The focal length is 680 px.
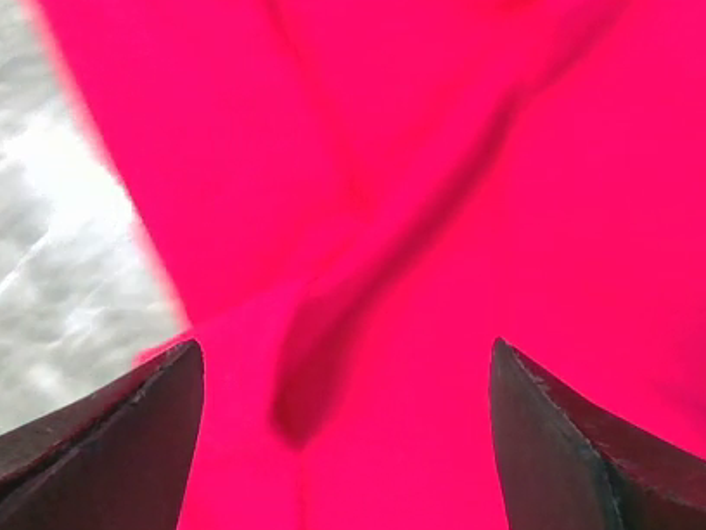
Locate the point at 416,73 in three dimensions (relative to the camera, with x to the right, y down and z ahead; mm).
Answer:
(24, -73, 259)

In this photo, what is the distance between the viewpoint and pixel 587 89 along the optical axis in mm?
245

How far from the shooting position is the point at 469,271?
0.858 ft

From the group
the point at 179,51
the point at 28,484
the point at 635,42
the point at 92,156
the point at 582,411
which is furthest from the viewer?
the point at 92,156

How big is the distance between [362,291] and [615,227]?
9.9 centimetres

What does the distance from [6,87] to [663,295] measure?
292 millimetres

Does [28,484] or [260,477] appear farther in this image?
[260,477]

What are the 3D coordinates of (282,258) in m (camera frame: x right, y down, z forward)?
(-0.029, -0.002, 0.280)

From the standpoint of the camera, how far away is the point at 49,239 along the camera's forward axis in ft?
1.026

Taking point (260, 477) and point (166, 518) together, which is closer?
point (166, 518)

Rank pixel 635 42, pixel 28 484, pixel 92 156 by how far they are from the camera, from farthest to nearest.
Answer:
pixel 92 156 → pixel 635 42 → pixel 28 484

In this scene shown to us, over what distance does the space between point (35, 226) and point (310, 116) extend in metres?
0.142

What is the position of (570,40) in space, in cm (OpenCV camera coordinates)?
(7.9, -8.1, 24.4)

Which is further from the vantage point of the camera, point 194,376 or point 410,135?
point 410,135

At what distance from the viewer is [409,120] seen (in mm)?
262

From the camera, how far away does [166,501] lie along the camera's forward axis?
124 millimetres

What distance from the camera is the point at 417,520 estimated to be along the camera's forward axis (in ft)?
0.924

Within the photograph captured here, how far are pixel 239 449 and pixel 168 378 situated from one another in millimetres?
181

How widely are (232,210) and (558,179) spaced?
13.0 cm

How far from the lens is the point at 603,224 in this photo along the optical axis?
248mm

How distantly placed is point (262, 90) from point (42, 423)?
0.649 feet

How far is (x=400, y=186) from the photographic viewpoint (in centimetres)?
26.5

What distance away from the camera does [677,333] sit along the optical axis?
0.245 meters
